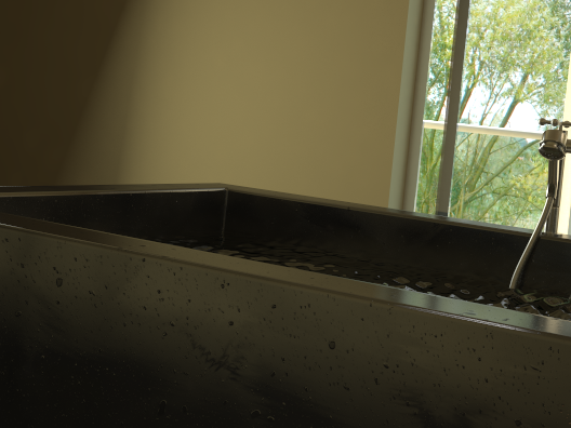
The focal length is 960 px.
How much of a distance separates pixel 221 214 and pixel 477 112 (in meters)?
2.45

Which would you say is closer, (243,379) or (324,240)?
(243,379)

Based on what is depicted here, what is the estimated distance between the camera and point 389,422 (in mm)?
1110

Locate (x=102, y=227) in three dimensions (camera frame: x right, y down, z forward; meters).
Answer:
(-0.38, 0.03, 2.09)

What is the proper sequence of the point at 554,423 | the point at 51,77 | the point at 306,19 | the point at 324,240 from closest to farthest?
the point at 554,423, the point at 324,240, the point at 306,19, the point at 51,77

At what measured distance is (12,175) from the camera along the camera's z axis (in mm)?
6071

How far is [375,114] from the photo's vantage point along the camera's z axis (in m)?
4.68

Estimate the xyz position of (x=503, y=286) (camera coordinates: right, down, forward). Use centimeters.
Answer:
(45, 15, 199)

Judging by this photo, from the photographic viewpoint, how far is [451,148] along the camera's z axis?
15.3 feet

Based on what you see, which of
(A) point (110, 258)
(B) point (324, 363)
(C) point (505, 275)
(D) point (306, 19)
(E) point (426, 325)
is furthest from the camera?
(D) point (306, 19)

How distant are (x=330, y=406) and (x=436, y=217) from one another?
1.07 meters

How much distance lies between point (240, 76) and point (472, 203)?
1430 mm

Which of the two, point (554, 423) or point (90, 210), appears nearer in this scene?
point (554, 423)

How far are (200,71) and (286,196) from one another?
3.04 metres

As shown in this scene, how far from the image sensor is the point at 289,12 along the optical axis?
4941 millimetres

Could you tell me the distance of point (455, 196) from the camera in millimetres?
4652

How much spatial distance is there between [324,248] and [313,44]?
275 centimetres

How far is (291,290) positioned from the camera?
1177mm

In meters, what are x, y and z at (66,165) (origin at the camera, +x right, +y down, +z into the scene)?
(-1.28, -0.29, 5.83)

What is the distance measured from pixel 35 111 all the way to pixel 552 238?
14.9 ft

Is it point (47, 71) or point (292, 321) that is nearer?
point (292, 321)

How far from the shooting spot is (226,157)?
5.19 m

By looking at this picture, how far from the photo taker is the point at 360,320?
1126 mm
